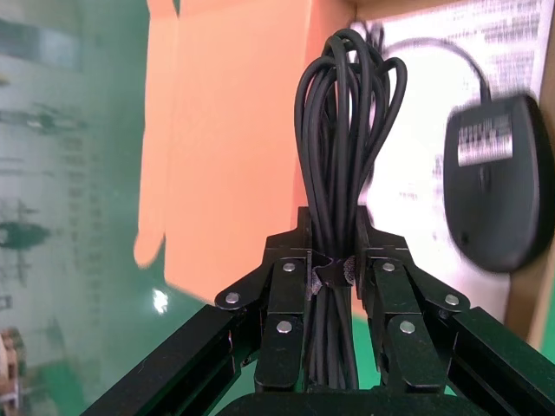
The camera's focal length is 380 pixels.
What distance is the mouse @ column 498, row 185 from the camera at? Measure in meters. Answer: around 0.20 meters
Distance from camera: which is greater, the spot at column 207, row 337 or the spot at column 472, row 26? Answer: the spot at column 472, row 26
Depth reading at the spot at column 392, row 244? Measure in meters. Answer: around 0.14 meters
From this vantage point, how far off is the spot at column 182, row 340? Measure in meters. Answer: around 0.09 meters
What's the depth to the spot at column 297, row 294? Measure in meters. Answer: around 0.11 meters
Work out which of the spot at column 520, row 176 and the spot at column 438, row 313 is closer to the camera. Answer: the spot at column 438, row 313
